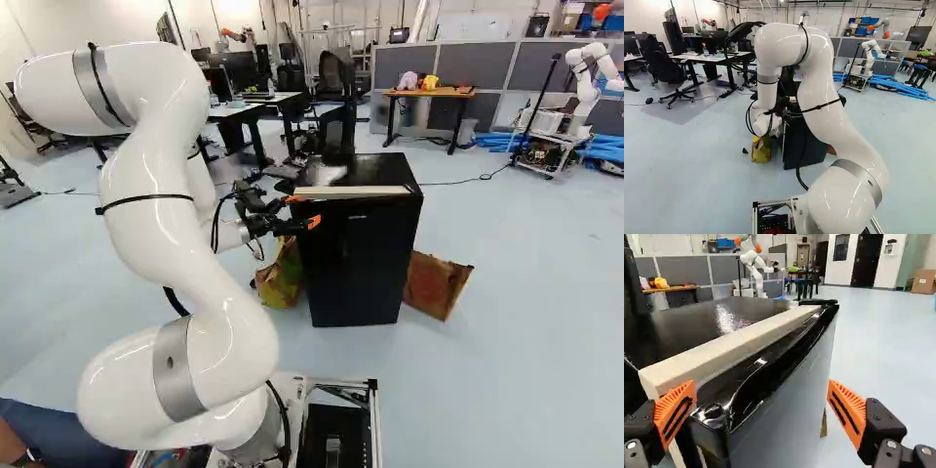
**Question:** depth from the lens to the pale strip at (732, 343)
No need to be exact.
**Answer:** 0.2 m

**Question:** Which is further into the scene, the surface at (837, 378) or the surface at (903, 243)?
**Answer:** the surface at (903, 243)

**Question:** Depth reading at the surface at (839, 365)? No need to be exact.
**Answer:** 1.8 m

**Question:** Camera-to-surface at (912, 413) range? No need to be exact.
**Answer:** 1.2 m

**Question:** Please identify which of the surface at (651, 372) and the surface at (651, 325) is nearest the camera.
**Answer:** the surface at (651, 372)

